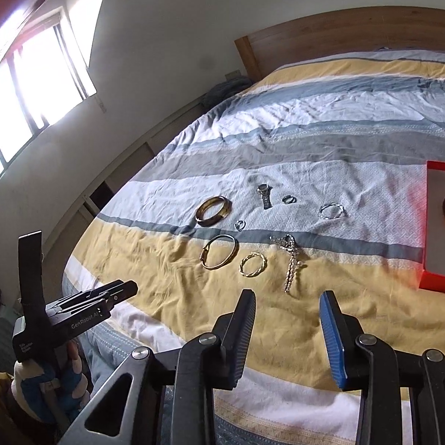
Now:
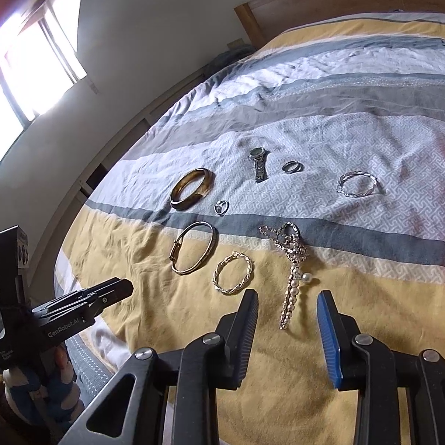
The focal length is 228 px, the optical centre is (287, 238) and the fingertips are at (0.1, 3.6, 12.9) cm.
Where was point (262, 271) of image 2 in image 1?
[272, 262]
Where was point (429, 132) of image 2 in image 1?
[383, 174]
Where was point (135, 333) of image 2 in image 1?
[175, 310]
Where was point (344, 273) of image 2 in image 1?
[321, 261]
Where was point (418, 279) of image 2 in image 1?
[364, 263]
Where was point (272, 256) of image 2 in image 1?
[278, 254]
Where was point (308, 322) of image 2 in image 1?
[301, 288]
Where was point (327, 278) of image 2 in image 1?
[311, 264]
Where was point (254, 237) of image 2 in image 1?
[265, 243]
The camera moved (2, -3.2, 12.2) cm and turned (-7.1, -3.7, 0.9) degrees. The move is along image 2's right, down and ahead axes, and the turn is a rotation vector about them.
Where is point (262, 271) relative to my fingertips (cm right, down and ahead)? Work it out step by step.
Same point in image 1: (272, 262)
Lens distortion: small
With the camera's turn undone = (272, 262) rotated by (7.1, 3.7, -0.9) degrees = (287, 234)
Shift in y = 234 - 271 = -37 px
Pixels from centre = 234 - 238 = -4 px
Depth = (focal length * move down - pixels from centre * move ahead) / shift = (228 * (-3.2) - (-4) * 12.2) / (-37) = (-729.6 - (-48.8)) / (-37) = -680.8 / (-37) = 18.4 cm
Right of the camera = (x - centre x) * depth / focal length = (262 - 287) * 18.4 / 228 = -2.0 cm
Down from the camera = (y - centre y) * depth / focal length = (271 - 238) * 18.4 / 228 = 2.7 cm
Offset = (right, down, depth) - fingertips = (-2.0, 2.7, 18.4) - (0.1, 3.6, 12.9) = (-2.1, -0.9, 5.5) cm
Between the fingers? no
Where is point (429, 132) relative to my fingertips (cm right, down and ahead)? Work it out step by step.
Same point in image 1: (383, 174)
Lens distortion: too large to triangulate
Depth ~ 20.5 cm
Right of the camera ~ 16.4 cm
Down from the camera ~ -12.3 cm
Offset = (right, down, depth) - fingertips = (16.4, -12.3, 20.5) - (0.1, 3.6, 12.9) = (16.3, -15.9, 7.6) cm
Between the fingers? no
